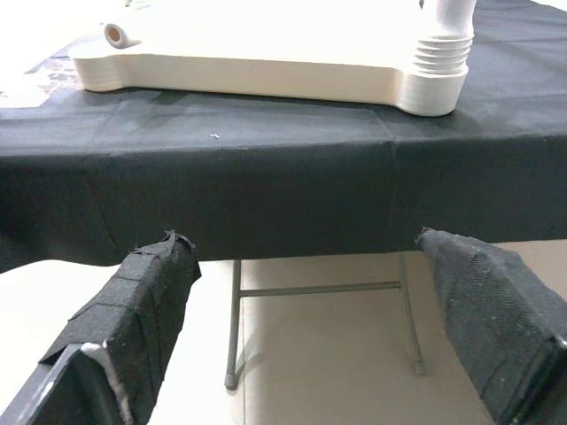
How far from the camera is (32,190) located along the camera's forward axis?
0.27 metres

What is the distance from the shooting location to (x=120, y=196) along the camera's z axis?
0.897 feet

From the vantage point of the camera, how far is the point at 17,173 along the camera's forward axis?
0.27 metres

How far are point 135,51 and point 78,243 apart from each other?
0.18m

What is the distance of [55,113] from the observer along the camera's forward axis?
12.55 inches

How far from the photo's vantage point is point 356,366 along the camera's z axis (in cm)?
80.3

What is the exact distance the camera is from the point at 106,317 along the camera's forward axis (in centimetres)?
6.4

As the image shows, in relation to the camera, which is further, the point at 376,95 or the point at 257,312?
the point at 257,312

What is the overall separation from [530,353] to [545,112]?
311 mm

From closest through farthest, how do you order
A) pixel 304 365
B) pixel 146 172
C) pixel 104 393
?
pixel 104 393 < pixel 146 172 < pixel 304 365

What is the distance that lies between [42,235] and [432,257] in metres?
0.31

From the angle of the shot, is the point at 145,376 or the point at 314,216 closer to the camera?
the point at 145,376

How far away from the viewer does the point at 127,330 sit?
0.06 meters

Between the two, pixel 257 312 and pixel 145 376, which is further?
pixel 257 312

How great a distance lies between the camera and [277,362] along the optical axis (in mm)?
818

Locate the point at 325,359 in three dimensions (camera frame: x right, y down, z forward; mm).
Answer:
(83, 328, 815)

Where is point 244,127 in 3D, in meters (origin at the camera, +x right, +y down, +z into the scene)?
(-0.036, -0.070, 0.292)

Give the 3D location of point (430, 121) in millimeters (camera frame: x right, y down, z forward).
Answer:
(115, -75, 294)

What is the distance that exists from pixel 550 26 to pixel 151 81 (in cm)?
55.5

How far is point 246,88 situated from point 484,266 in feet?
0.98

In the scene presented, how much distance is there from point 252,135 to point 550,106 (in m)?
0.25

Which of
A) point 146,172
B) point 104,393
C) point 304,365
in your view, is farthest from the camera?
point 304,365

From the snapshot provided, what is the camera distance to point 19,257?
303 millimetres
